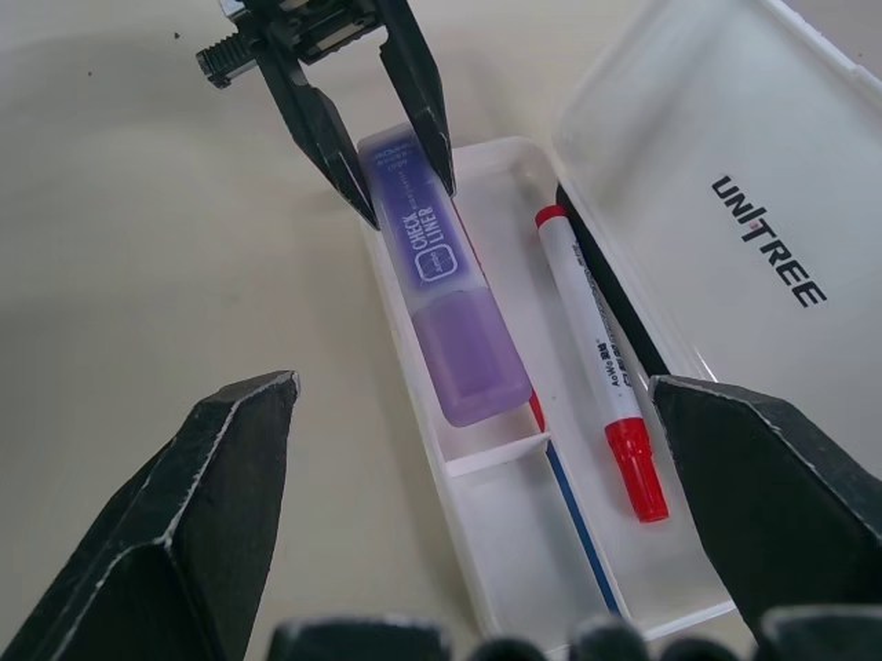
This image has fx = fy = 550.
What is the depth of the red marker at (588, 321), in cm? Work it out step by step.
Real span ~ 12.7 cm
Endpoints: (550, 206), (655, 520)
Span in pixels = sqrt((655 - 550)**2 + (520 - 206)**2) = 331 px
Distance = focal length * real span / span in pixels = 550 * 12.7 / 331 = 21.1 cm
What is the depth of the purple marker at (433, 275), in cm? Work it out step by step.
Real span ~ 2.5 cm
Endpoints: (401, 288), (476, 258)
Span in pixels = sqrt((476 - 401)**2 + (288 - 258)**2) = 81 px
Distance = focal length * real span / span in pixels = 550 * 2.5 / 81 = 17.0 cm
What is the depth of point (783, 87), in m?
0.168
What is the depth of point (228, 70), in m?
0.187
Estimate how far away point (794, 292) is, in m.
0.163
